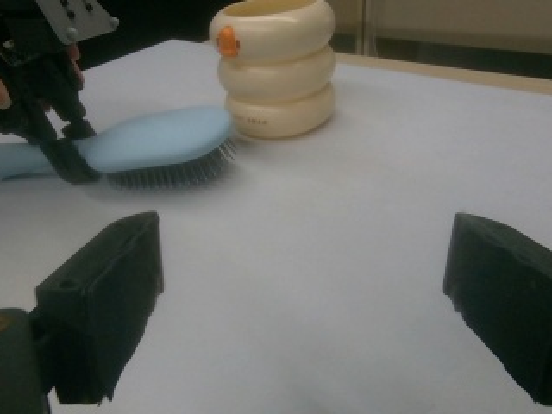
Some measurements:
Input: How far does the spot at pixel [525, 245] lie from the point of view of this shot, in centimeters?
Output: 7.8 centimeters
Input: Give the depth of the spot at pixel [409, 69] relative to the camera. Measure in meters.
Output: 0.476 meters
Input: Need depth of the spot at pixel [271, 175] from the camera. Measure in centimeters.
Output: 29.1 centimeters
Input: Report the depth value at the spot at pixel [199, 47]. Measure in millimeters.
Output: 586 millimeters
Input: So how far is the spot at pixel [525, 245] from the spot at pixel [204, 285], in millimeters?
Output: 165 millimeters
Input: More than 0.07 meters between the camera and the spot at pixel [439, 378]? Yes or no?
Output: Yes
